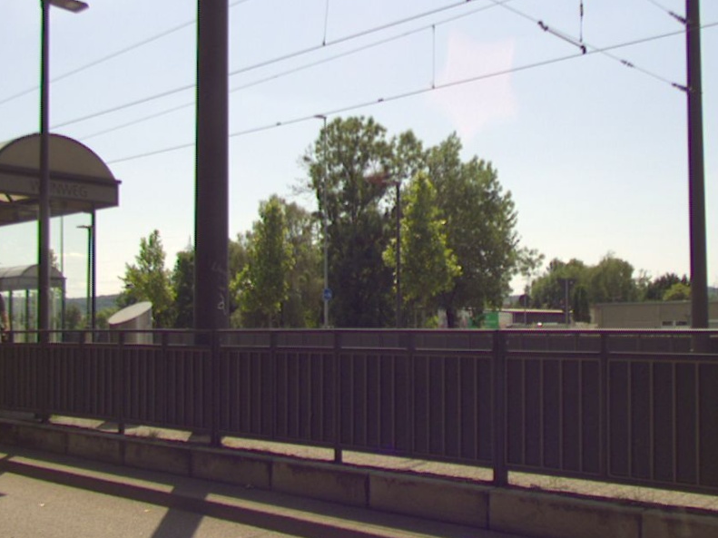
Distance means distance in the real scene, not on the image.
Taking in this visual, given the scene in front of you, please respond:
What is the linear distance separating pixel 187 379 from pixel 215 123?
7.61 feet

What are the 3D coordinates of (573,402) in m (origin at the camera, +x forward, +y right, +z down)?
(5.27, 1.26, 0.76)

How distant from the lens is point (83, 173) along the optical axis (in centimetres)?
1158

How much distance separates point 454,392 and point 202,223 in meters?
3.33

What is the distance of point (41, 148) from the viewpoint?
11202 millimetres

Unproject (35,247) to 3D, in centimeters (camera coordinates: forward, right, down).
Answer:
(1102, -390, -25)

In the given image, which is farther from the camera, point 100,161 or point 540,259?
point 540,259

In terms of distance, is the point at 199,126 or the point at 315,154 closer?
the point at 199,126

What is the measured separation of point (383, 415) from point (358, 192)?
5896cm

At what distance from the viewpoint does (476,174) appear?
68.6m

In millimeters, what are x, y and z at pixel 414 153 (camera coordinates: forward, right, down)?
(64793, 3951, -7971)

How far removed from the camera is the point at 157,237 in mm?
62639

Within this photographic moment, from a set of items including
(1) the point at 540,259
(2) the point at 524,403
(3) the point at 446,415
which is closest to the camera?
(2) the point at 524,403

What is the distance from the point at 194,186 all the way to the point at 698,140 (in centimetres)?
1205

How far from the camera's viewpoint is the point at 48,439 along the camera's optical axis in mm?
8957

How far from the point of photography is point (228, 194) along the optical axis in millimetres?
8524

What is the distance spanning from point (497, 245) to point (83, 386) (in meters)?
61.2

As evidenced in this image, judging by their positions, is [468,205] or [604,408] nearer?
[604,408]

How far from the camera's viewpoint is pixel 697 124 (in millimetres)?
17179

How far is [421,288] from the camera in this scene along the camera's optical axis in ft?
144

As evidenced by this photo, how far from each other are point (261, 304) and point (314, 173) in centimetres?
1373

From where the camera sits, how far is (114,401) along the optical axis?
8.52 m

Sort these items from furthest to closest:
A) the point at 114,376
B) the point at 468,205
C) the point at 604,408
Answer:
1. the point at 468,205
2. the point at 114,376
3. the point at 604,408
